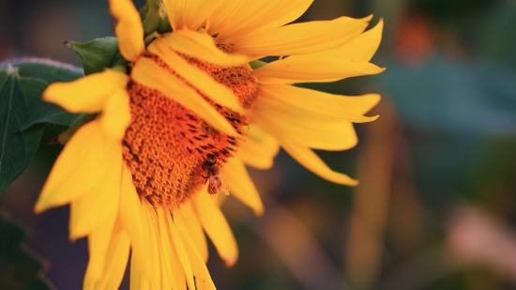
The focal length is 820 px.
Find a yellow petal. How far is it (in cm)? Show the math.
Position in the image: (297, 38)
Opposite edges: (233, 48), (366, 26)
Size in the image = √((366 - 233)² + (48 - 26)²) = 135 px
Physical size ≈ 4.5 cm
Depth = focal length · physical size / size in the image = 820 · 4.5 / 135 = 27.3 cm
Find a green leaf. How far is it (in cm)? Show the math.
Position in the image: (97, 53)
Opposite edges: (67, 45), (121, 56)
Size in the image = √((121 - 67)² + (56 - 45)²) = 55 px
Physical size ≈ 1.8 cm
Depth = focal length · physical size / size in the image = 820 · 1.8 / 55 = 26.8 cm
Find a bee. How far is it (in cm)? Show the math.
Position in the image: (214, 176)
Opposite edges: (206, 155), (218, 193)
Size in the image = √((218 - 206)² + (193 - 155)²) = 40 px
Physical size ≈ 1.5 cm
Depth = focal length · physical size / size in the image = 820 · 1.5 / 40 = 30.8 cm
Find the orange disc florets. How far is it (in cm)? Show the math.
Position in the image: (181, 136)
Opposite edges: (138, 192), (235, 67)
Size in the image = √((235 - 138)² + (192 - 67)²) = 158 px
Physical size ≈ 5.4 cm
Depth = focal length · physical size / size in the image = 820 · 5.4 / 158 = 28.0 cm
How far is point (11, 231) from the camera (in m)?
0.321
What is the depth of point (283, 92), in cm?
29.9
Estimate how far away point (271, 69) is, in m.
0.285
